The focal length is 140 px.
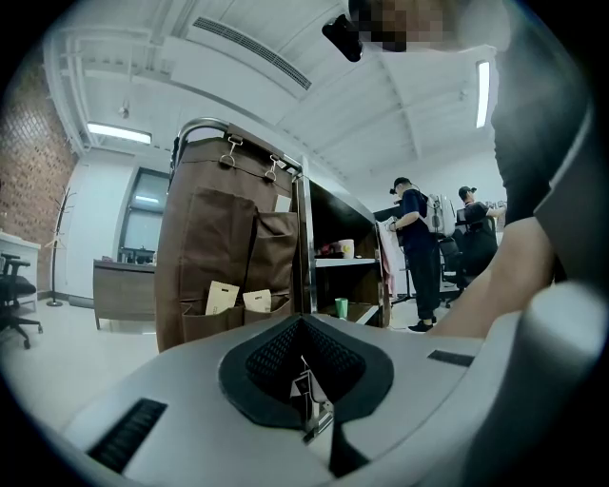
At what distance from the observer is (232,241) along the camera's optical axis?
235 millimetres

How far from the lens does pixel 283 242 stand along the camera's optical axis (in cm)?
28.4

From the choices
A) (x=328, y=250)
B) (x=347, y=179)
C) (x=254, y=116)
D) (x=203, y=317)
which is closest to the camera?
(x=203, y=317)

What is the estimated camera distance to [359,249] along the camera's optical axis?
1.00 meters

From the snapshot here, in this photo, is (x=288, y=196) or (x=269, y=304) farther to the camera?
(x=288, y=196)

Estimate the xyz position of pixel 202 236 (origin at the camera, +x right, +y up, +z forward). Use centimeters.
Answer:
(-16.4, 1.1, 20.3)

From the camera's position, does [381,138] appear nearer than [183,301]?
No

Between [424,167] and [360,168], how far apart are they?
1882mm

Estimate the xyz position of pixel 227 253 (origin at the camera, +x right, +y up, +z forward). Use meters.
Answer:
(-0.133, -0.018, 0.235)

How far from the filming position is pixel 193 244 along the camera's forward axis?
19.6cm

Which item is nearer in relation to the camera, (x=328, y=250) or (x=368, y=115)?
(x=328, y=250)

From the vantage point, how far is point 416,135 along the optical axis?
7.853 ft

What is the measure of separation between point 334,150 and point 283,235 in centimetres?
384.8

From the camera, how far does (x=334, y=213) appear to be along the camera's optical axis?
657mm

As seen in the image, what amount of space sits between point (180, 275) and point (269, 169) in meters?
0.30

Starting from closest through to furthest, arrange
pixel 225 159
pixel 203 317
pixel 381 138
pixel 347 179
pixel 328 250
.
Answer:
1. pixel 203 317
2. pixel 225 159
3. pixel 328 250
4. pixel 381 138
5. pixel 347 179

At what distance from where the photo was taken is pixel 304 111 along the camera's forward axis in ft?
7.22

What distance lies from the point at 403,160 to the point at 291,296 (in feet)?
15.72

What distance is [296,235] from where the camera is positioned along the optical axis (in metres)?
0.31

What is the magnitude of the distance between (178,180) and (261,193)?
176mm

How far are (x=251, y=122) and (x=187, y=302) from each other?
10.481 feet

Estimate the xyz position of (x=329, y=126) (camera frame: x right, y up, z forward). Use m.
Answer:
(0.555, 2.505, 2.562)

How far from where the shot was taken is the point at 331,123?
2.47 m
